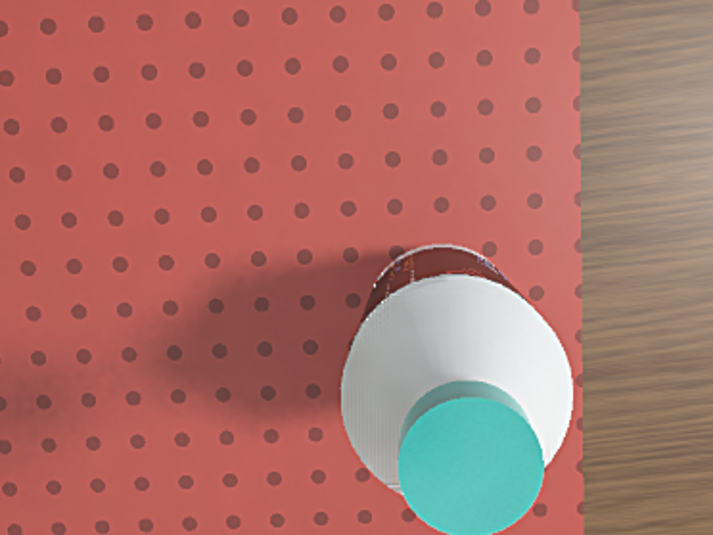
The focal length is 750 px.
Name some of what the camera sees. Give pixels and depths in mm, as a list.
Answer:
- bottle [464,422]: 150 mm

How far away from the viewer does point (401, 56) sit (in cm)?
30.1

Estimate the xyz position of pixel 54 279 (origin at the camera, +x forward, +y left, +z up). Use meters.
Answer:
(0.323, 0.124, -0.005)

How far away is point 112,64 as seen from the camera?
1.018 feet

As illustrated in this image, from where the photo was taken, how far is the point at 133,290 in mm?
321

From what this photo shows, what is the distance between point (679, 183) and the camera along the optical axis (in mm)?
300

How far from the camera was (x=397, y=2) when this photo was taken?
29.9 centimetres

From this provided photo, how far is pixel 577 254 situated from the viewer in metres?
0.305

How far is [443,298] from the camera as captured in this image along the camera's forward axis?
19.2 centimetres

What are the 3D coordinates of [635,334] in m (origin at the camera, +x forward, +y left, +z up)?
(0.308, -0.118, -0.028)

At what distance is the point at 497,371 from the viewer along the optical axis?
172 millimetres
